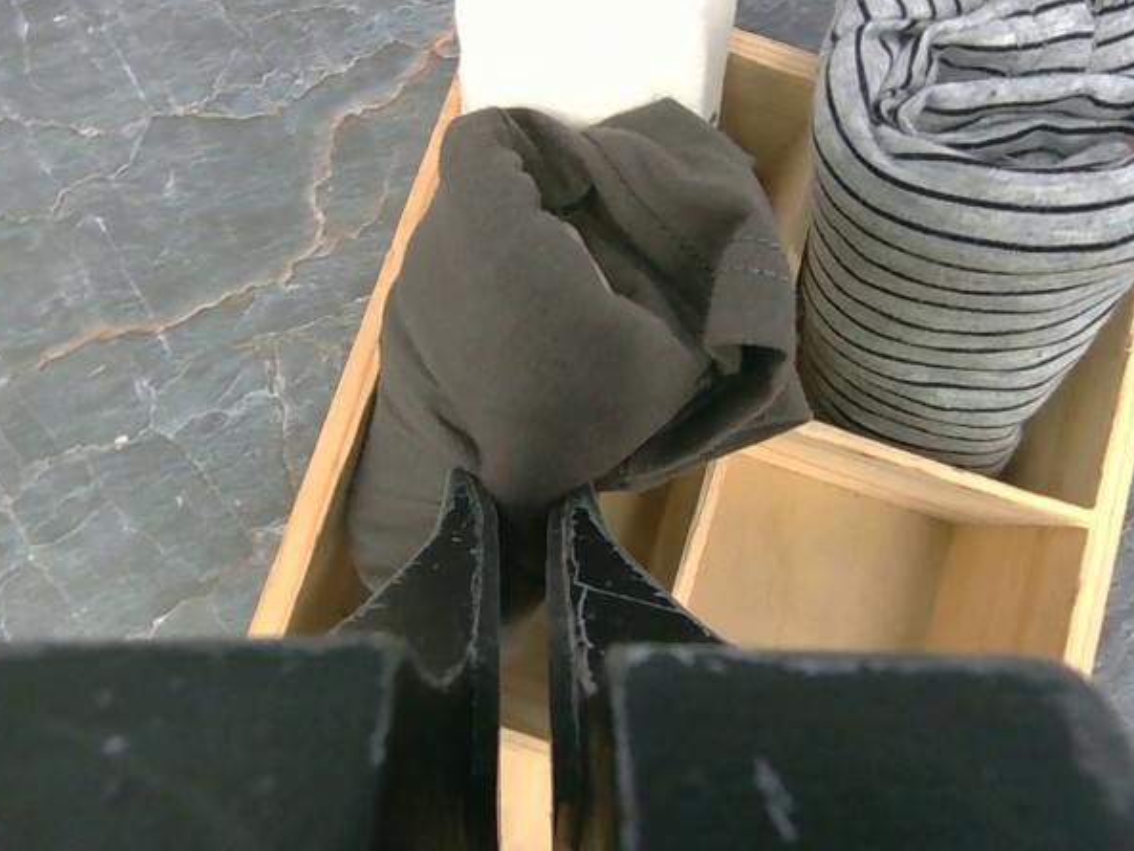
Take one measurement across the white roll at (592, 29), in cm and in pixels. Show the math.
True size ~ 5.4 cm
Endpoints: (457, 29), (731, 29)
Size in pixels = 731 - 457 = 274 px
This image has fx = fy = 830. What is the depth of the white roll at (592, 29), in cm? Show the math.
Distance = focal length * true size / size in pixels = 830 * 5.4 / 274 = 16.4 cm
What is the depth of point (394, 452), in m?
0.148
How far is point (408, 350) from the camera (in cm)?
13.8
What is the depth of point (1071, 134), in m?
0.149
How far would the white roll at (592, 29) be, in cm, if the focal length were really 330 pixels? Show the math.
Distance = focal length * true size / size in pixels = 330 * 5.4 / 274 = 6.5 cm
